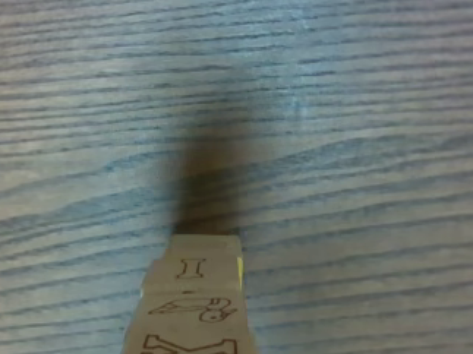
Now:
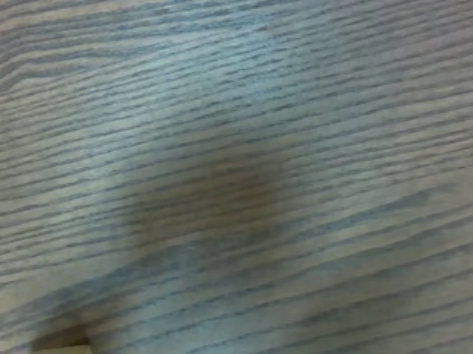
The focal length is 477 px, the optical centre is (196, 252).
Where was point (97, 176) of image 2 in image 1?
[295, 44]
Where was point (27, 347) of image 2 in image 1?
[167, 229]
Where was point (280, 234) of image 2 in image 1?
out of view
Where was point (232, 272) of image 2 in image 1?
[414, 178]
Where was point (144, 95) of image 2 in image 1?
out of view
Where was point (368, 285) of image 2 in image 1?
out of view
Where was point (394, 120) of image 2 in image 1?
out of view
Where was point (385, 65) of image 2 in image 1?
out of view
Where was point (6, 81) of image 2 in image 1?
out of view
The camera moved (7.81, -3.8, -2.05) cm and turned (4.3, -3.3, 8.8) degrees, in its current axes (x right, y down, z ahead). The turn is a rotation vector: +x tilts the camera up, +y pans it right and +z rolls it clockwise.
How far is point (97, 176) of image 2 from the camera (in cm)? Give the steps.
Same point in image 1: (295, 44)
Lens distortion: small
Without the rotation = (295, 44) rotated by (-4.3, 3.3, -8.8) degrees = (291, 69)
Shift in x = 291 - 97 = 194 px
Pixels from centre = 291 - 196 = 95 px
Depth = (focal length × move right - pixels from centre × move ahead) / shift = (477 × 7.81 - 95 × (-2.05)) / 194 = (3725.37 - (-194.75)) / 194 = 3920.12 / 194 = 20.2 cm
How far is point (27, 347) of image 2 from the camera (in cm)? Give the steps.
Same point in image 1: (167, 229)
Lens distortion: small
Without the rotation = (167, 229) rotated by (-4.3, 3.3, -8.8) degrees = (194, 267)
Shift in x = 194 - 27 = 167 px
Pixels from centre = 194 - 196 = -2 px
Depth = (focal length × move right - pixels from centre × move ahead) / shift = (477 × 7.81 - (-2) × (-2.05)) / 167 = (3725.37 - 4.1) / 167 = 3721.27 / 167 = 22.3 cm
